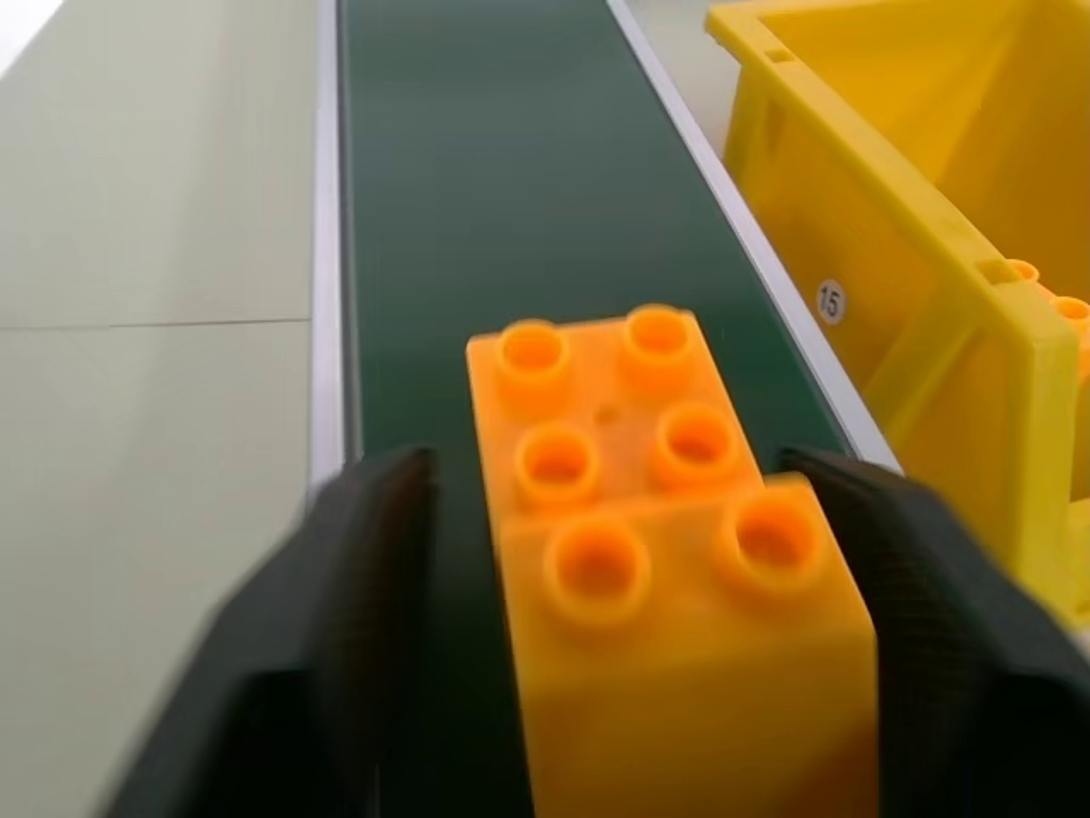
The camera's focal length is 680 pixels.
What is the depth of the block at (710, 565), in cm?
7.3
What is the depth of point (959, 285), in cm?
12.7
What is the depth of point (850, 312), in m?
0.168
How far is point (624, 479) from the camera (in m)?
0.084
